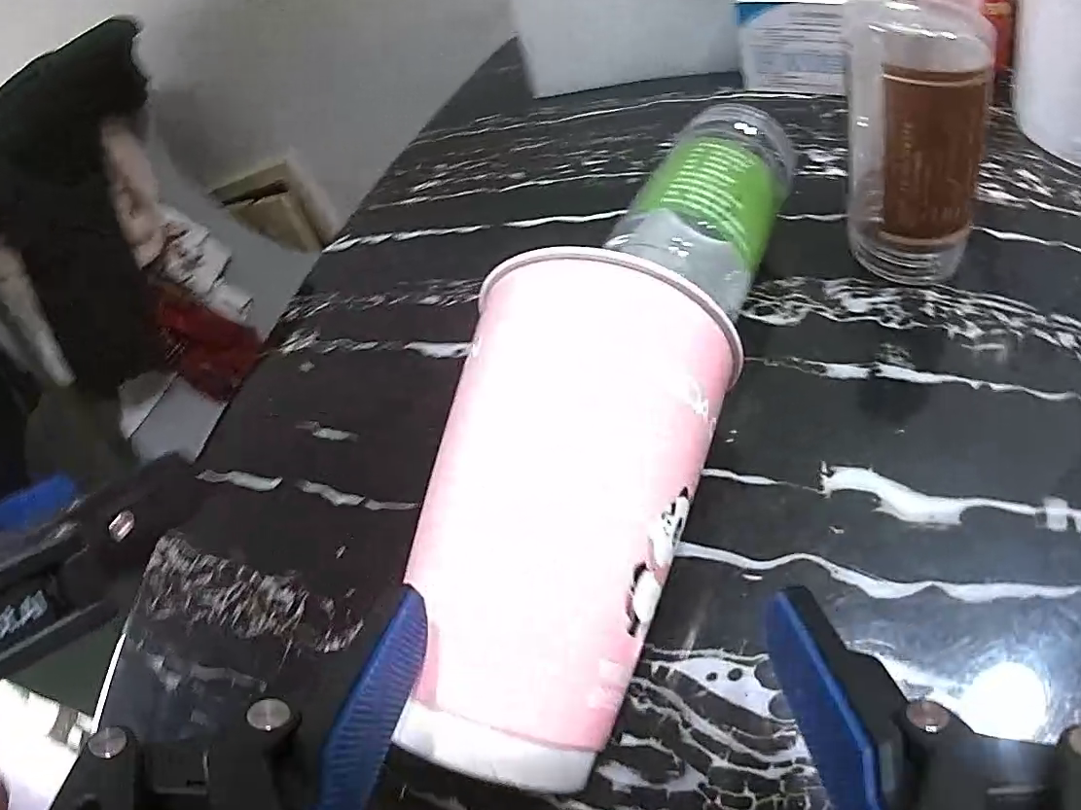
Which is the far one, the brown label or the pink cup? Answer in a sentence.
The farther one is the brown label.
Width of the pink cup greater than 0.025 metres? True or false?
true
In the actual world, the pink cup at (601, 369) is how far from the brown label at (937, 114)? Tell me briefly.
Around 0.157 metres.
